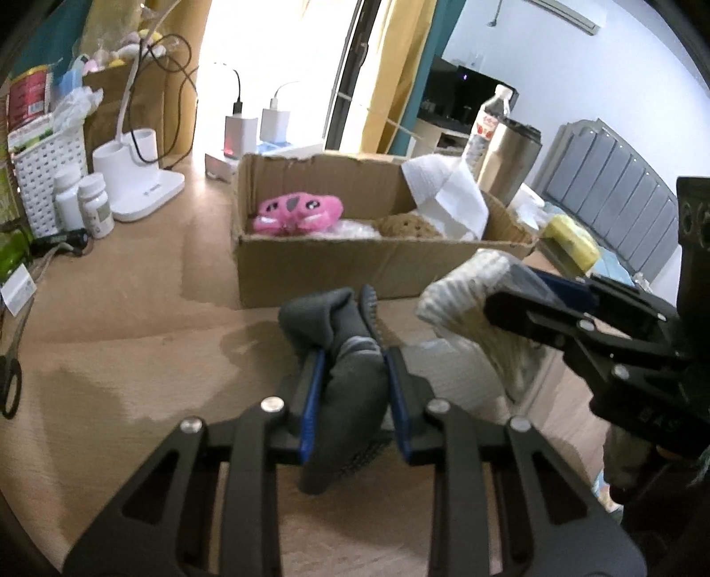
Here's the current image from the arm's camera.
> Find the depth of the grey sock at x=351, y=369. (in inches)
4
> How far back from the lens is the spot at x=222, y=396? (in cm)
14
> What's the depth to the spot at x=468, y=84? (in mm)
1350
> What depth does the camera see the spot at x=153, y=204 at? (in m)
0.22
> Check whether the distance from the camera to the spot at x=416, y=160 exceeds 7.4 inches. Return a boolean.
True
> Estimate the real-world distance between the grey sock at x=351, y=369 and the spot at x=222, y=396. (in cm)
9
